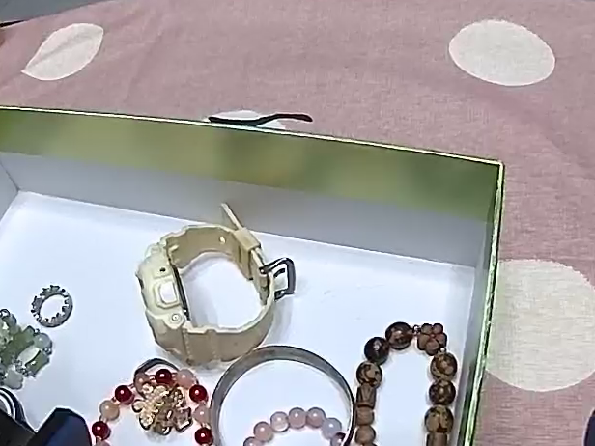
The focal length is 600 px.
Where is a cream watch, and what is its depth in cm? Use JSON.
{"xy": [197, 344], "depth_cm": 23.5}
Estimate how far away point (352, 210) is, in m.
0.266
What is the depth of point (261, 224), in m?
0.290
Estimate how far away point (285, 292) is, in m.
0.273
